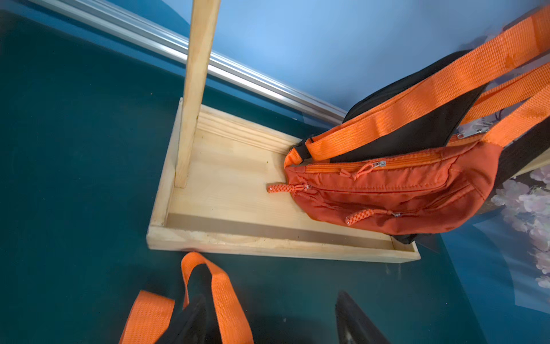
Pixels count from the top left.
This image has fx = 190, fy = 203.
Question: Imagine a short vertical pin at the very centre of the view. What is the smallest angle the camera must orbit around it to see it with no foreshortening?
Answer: 49 deg

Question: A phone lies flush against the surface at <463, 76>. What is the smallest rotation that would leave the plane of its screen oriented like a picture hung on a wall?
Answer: 11 deg

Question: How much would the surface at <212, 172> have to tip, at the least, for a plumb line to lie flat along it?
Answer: 89 deg

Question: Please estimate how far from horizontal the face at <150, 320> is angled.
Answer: 10 deg

